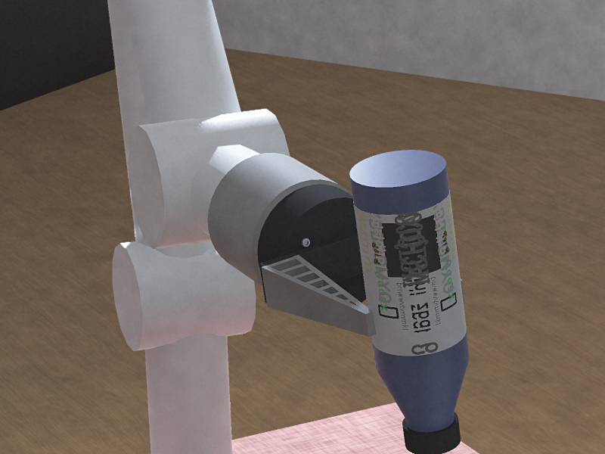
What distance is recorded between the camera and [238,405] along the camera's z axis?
374.7 centimetres

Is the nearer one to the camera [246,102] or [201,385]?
[201,385]

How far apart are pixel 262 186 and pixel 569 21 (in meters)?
3.98

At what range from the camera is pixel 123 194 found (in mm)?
4784

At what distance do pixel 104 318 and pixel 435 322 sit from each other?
2.89m

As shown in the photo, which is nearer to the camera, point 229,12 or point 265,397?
point 265,397

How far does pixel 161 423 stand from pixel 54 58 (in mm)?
3862

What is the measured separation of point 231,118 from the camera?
1491 mm

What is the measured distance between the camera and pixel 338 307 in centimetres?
129.2

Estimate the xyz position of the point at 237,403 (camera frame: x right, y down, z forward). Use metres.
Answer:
(-0.100, 0.269, 3.755)

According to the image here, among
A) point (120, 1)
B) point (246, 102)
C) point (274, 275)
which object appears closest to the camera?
point (274, 275)

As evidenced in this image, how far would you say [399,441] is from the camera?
1917 millimetres

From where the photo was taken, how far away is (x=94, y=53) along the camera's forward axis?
18.505ft

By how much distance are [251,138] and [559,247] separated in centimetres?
296.3

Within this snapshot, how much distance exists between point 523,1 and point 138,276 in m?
3.77

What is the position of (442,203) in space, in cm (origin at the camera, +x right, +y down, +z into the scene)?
(7.1, -1.2, 125.0)

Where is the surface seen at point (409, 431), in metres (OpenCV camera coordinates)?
(0.057, 0.109, 1.306)

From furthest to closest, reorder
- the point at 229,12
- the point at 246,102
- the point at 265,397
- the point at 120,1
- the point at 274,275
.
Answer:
1. the point at 229,12
2. the point at 246,102
3. the point at 265,397
4. the point at 120,1
5. the point at 274,275

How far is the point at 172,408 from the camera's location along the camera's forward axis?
1.71 metres

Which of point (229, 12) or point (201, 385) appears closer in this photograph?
point (201, 385)

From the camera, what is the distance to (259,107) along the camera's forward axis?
17.553 feet

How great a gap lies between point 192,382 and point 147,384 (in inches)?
1.59

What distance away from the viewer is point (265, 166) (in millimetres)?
1407
